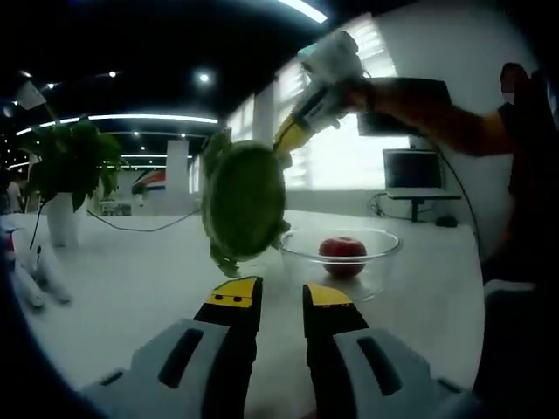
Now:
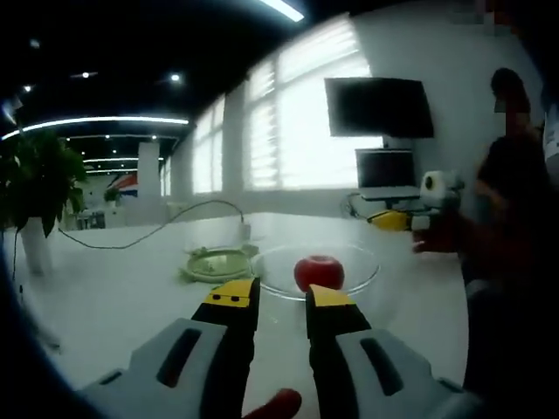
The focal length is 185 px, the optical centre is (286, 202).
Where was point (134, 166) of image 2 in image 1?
[162, 163]
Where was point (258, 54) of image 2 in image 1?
[284, 56]
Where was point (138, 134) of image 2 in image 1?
[167, 132]
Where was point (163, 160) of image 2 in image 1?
[192, 158]
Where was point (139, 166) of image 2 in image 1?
[167, 163]
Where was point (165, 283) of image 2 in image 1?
[190, 260]
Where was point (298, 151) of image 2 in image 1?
[327, 151]
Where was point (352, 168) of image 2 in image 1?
[379, 169]
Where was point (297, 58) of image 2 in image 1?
hidden
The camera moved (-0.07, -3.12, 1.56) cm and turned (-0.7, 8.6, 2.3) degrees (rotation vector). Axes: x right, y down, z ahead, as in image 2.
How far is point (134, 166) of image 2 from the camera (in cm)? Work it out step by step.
In image 1: (162, 163)
Lens distortion: too large to triangulate
Depth by eye ≈ 399.9 cm
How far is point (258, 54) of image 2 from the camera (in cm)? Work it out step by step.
In image 1: (284, 56)
Lens distortion: too large to triangulate
Depth by eye ≈ 214.6 cm
